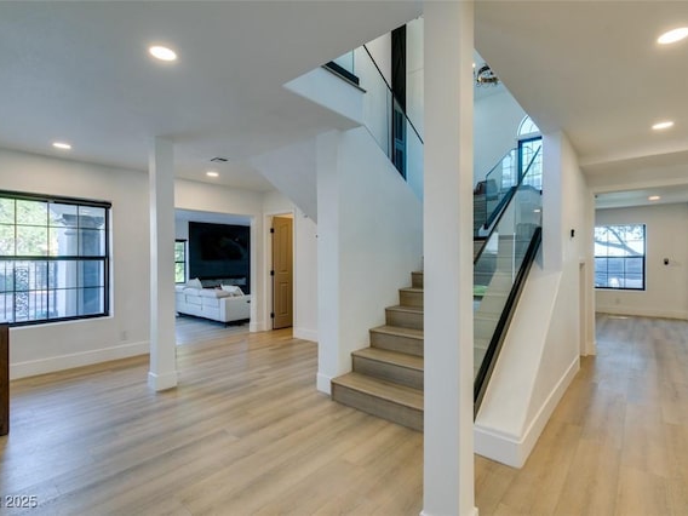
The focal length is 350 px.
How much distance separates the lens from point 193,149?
162 inches

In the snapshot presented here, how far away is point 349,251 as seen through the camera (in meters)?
3.60

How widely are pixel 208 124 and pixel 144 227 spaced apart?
259 cm

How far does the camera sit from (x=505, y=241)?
10.6 feet

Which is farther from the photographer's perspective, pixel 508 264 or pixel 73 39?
pixel 508 264

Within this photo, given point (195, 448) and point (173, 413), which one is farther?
point (173, 413)

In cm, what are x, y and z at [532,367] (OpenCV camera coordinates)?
(143, 83, 263)

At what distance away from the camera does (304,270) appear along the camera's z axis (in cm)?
613

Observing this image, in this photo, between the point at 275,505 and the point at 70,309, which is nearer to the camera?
the point at 275,505

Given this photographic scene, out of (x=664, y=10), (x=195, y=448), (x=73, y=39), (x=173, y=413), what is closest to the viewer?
(x=664, y=10)

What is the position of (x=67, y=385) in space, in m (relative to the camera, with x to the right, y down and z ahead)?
(-2.94, 1.36, 3.88)

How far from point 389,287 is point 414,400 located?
1492mm

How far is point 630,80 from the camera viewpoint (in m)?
2.38

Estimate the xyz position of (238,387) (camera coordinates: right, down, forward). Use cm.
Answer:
(-110, 135, 374)

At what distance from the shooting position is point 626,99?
267cm

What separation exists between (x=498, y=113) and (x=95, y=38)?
6.90 meters

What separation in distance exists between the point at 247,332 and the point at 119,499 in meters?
4.59

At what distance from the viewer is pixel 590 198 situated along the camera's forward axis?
4923mm

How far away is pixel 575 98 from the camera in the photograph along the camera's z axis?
2679mm

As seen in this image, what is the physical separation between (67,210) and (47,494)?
12.2 ft

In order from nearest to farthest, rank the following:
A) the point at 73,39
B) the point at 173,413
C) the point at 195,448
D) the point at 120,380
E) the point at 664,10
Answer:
1. the point at 664,10
2. the point at 73,39
3. the point at 195,448
4. the point at 173,413
5. the point at 120,380

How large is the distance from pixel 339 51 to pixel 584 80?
1712 millimetres

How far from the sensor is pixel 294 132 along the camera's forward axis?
3582mm
